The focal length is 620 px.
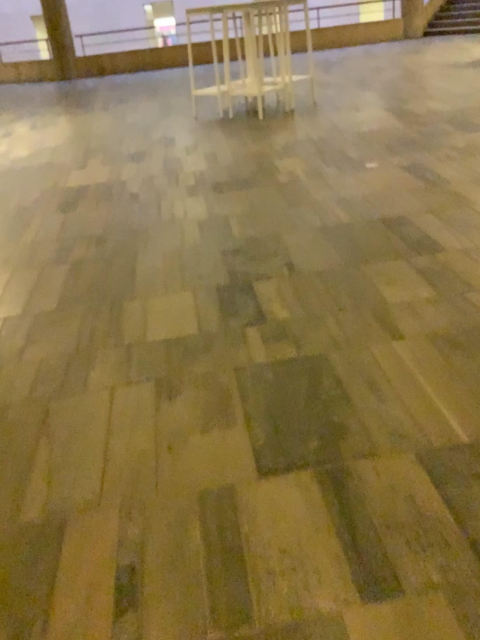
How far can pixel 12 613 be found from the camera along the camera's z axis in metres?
1.44

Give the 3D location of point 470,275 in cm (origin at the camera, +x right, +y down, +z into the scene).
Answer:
(102, -20, 274)

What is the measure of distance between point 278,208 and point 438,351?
1961mm

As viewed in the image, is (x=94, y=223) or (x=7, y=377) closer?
(x=7, y=377)

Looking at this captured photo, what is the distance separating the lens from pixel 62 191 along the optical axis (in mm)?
4827

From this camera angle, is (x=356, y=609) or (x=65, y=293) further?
(x=65, y=293)

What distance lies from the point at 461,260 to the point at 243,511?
1801mm

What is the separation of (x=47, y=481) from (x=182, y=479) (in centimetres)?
39

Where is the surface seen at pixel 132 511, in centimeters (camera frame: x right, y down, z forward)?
(-29, 51, 169)

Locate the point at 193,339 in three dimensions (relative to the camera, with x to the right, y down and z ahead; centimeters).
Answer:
(-19, 8, 252)

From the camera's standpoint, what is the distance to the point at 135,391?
221cm

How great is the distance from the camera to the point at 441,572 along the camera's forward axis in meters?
1.40

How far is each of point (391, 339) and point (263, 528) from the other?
102 cm

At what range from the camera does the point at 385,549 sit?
58.3 inches

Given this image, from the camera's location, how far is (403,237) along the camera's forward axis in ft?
10.7

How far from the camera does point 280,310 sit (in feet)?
8.71

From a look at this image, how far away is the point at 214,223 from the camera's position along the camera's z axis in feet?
12.5

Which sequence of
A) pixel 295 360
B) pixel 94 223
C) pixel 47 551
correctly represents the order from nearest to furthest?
pixel 47 551, pixel 295 360, pixel 94 223

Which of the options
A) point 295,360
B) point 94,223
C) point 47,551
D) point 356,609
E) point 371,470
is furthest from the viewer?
point 94,223

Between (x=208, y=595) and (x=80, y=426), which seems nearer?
(x=208, y=595)

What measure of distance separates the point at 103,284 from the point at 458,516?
2085 millimetres

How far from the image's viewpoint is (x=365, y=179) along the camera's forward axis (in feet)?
14.2

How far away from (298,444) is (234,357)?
589 millimetres
